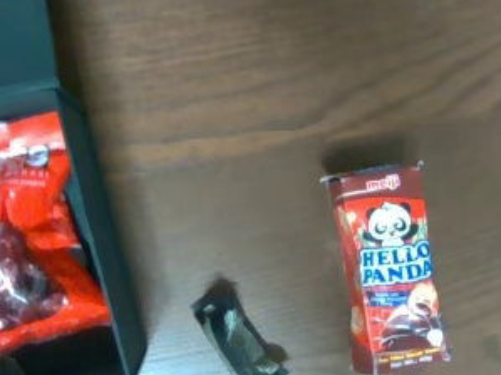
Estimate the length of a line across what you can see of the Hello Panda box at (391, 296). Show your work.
Actual size ≈ 14.0 cm
Edge pixels: (371, 170), (403, 366)
Apparent size = √((403 − 371)² + (366 − 170)²) = 199 px
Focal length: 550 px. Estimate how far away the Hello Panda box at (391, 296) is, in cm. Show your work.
Depth = focal length × actual size ÷ apparent size = 550 × 14.0 ÷ 199 = 38.7 cm
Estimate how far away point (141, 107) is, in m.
0.401
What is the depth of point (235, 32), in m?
0.414
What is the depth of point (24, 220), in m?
0.345
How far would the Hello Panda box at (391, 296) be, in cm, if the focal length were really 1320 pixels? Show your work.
Depth = focal length × actual size ÷ apparent size = 1320 × 14.0 ÷ 199 = 92.9 cm
